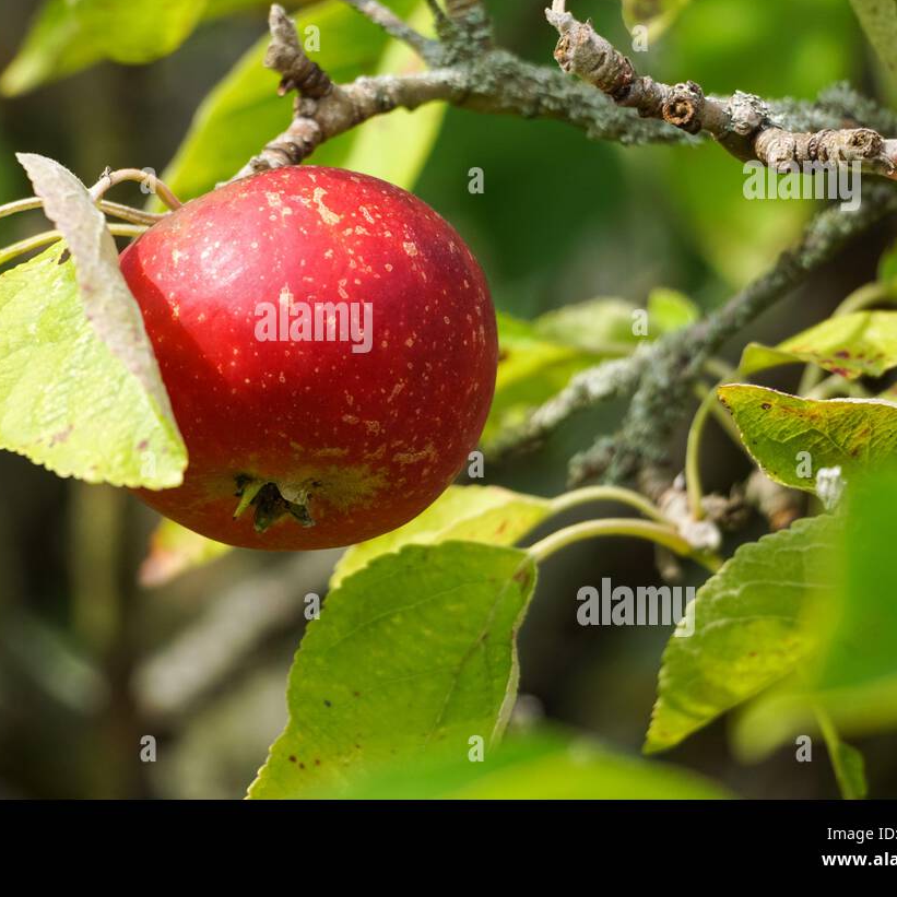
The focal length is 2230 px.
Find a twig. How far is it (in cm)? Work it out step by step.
Pixel: (716, 113)
Endpoints: (556, 54), (892, 169)
Size in pixels = √((892 − 556)² + (169 − 54)²) = 355 px
Actual size ≈ 6.0 cm
Distance = focal length × actual size / size in pixels = 2230 × 6.0 / 355 = 37.7 cm
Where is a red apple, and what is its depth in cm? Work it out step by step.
Pixel: (313, 354)
Endpoints: (293, 167), (338, 545)
Size in pixels = √((338 − 293)² + (545 − 167)²) = 381 px
Actual size ≈ 6.2 cm
Distance = focal length × actual size / size in pixels = 2230 × 6.2 / 381 = 36.3 cm
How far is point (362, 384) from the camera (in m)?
0.359
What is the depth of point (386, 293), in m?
0.363
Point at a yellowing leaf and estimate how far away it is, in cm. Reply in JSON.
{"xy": [847, 435], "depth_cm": 37.8}
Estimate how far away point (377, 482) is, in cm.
37.3
